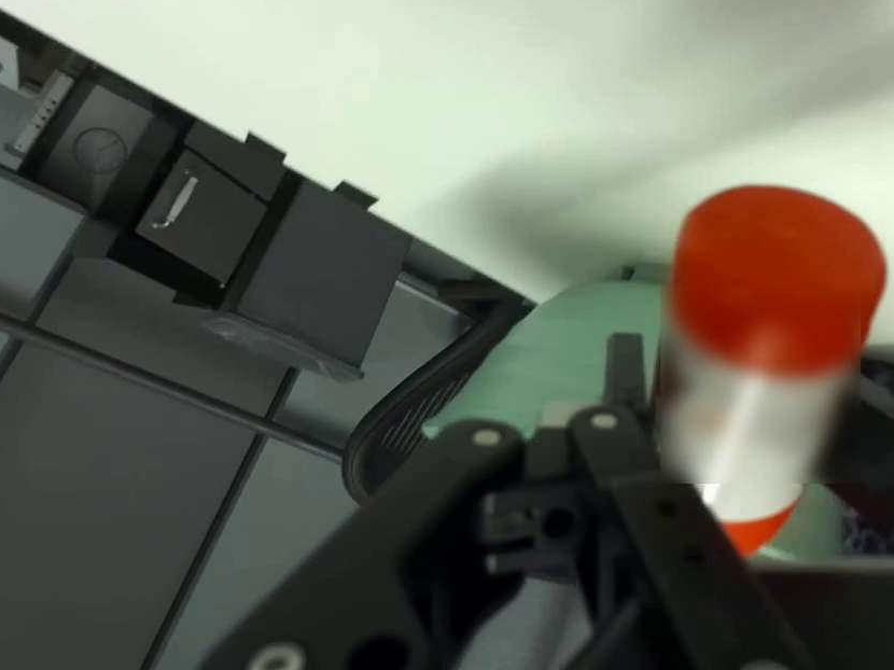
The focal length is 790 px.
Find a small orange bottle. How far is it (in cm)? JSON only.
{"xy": [777, 280], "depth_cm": 12.6}
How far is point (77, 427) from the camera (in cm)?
206.9
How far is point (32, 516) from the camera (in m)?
2.002
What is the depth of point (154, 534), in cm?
217.8
